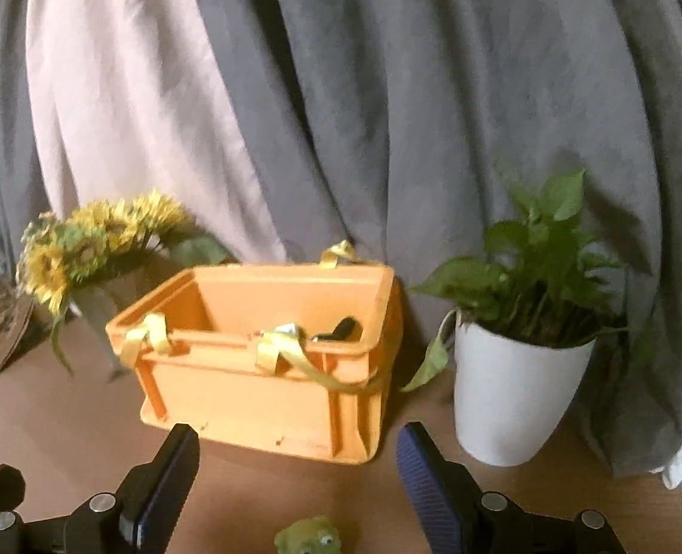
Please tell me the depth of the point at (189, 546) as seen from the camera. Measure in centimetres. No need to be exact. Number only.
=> 24
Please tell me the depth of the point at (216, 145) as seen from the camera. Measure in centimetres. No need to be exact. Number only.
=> 52
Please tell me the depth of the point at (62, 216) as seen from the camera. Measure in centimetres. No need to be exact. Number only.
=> 64
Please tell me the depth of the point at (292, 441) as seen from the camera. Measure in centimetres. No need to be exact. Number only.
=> 35
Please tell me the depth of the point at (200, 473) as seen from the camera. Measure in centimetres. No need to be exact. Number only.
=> 32
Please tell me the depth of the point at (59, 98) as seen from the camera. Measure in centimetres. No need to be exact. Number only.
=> 49
